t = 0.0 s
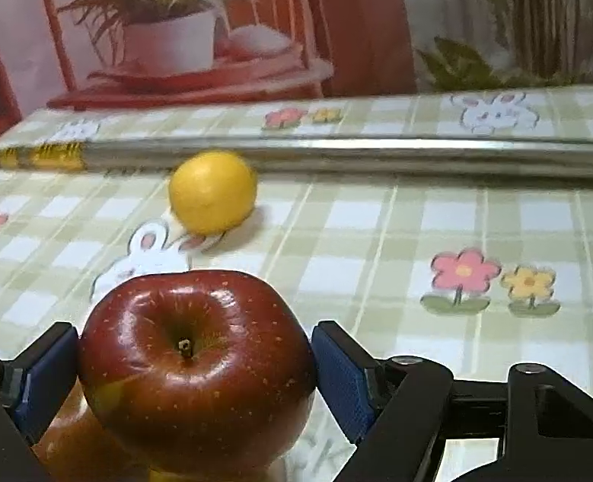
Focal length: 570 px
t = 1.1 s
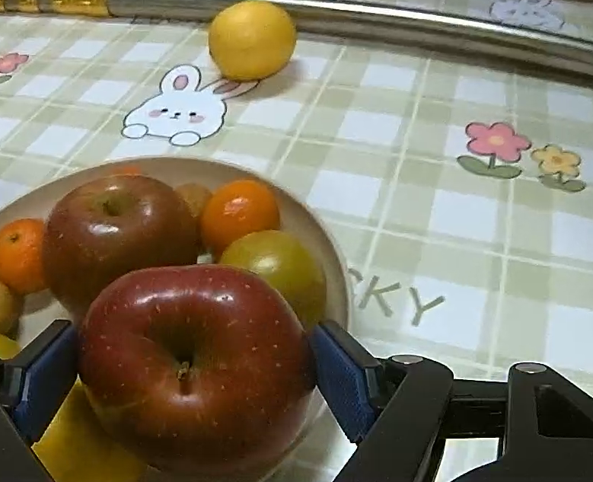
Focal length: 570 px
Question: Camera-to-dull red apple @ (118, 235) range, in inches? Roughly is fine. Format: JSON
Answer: {"value_in": 8}

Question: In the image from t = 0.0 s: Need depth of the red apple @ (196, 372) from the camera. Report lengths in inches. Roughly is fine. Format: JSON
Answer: {"value_in": 5}

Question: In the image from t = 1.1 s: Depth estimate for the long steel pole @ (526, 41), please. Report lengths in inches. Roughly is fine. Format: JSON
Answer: {"value_in": 15}

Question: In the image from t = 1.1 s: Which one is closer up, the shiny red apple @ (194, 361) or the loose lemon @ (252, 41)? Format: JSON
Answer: {"value": "shiny red apple"}

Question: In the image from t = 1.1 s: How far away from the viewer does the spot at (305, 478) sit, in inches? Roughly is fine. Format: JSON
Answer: {"value_in": 8}

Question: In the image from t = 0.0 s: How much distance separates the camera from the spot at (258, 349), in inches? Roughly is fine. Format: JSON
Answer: {"value_in": 5}

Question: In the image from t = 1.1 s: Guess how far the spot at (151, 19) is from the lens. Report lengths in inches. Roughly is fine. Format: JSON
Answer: {"value_in": 19}

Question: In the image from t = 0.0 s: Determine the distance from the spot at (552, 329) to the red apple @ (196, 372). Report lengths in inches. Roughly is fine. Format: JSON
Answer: {"value_in": 9}

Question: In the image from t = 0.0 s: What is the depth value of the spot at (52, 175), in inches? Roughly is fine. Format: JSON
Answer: {"value_in": 21}

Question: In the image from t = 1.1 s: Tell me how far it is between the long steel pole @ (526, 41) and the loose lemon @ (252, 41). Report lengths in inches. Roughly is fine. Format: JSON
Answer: {"value_in": 8}

